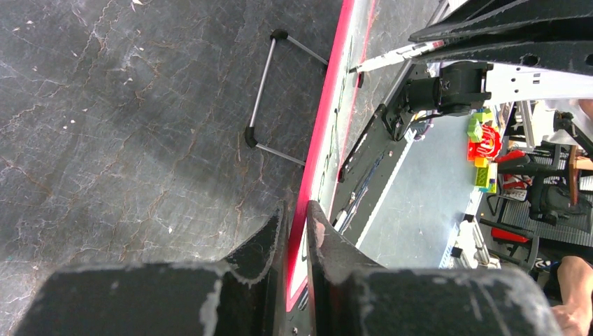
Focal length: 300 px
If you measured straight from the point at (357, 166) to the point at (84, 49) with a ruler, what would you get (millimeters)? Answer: 397 mm
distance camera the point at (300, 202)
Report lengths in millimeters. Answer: 142 mm
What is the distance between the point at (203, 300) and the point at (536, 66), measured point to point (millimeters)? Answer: 255 mm
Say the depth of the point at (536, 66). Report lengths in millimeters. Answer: 203 mm
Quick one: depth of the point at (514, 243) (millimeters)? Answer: 3918 mm
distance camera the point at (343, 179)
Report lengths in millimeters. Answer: 497 mm
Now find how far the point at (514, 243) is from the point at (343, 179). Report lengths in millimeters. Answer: 4475 mm
